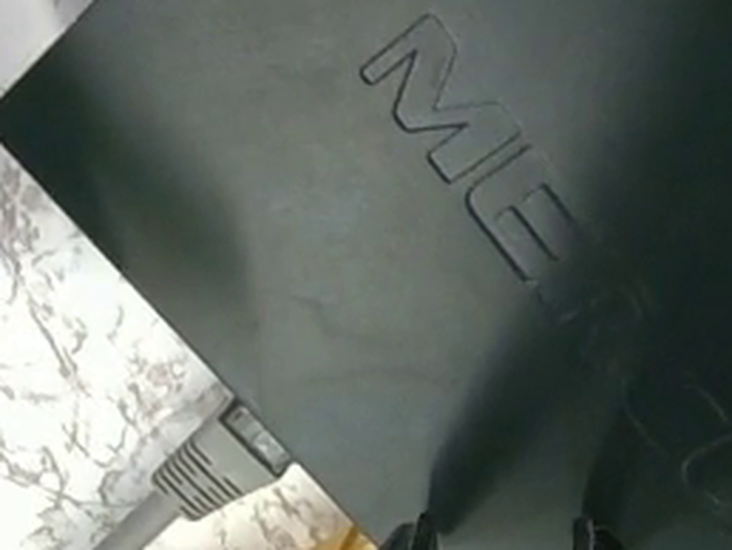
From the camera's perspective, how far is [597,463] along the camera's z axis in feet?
0.457

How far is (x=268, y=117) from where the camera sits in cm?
13.3

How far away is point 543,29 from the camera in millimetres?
119

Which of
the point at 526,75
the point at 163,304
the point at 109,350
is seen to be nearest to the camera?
the point at 526,75

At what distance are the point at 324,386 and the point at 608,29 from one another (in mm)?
59

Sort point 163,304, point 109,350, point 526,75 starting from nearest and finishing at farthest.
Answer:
point 526,75
point 163,304
point 109,350

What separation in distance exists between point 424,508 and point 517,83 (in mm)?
61

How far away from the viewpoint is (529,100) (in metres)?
0.123

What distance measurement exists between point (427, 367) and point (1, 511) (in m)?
0.112

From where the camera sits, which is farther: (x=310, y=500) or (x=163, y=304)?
(x=310, y=500)

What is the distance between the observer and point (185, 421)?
0.629 feet

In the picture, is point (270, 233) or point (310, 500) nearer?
point (270, 233)

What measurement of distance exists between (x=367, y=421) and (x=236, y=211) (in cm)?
3.2

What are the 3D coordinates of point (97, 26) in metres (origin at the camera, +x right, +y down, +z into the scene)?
(-0.030, -0.028, 0.134)

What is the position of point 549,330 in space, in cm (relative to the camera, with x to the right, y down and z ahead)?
(2.2, 0.7, 13.3)

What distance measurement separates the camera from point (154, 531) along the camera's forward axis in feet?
0.614

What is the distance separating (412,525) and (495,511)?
0.038 ft

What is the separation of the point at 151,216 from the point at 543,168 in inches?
1.96

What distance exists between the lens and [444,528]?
5.99 inches

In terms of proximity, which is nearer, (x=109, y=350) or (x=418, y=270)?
(x=418, y=270)

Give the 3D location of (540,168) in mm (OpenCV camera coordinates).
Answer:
(20, -12, 125)

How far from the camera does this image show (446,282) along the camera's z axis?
135 millimetres

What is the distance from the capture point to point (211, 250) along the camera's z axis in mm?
143
